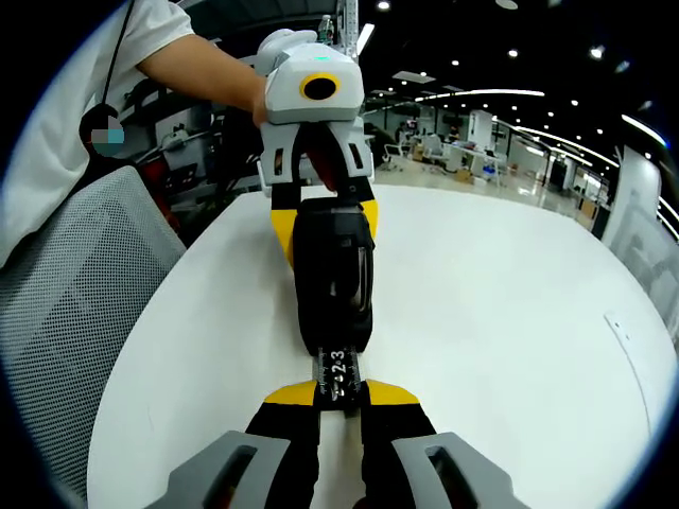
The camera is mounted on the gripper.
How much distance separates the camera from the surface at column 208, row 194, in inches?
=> 41.2 inches
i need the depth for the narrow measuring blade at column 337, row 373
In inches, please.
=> 4.5 inches
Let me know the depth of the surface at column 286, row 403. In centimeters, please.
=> 7.8 centimeters
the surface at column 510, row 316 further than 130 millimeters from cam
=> yes
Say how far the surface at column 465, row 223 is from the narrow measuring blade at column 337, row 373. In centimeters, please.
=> 35.4 centimeters
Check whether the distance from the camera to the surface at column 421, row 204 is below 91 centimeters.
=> yes
